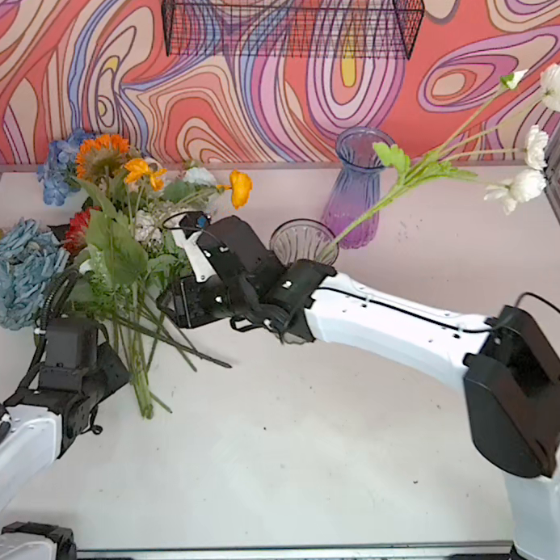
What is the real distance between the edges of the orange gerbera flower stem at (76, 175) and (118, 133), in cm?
10.2
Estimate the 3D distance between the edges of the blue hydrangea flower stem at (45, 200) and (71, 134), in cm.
13.4
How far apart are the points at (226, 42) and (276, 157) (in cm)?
29.3
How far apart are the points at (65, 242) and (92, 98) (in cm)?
33.0
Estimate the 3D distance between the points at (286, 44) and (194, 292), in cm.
54.9
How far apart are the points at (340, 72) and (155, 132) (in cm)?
39.1
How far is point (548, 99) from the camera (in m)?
0.73
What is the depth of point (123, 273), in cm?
96.1
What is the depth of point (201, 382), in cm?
93.0
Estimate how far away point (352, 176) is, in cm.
97.8
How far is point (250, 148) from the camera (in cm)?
125.8
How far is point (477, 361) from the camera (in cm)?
50.3
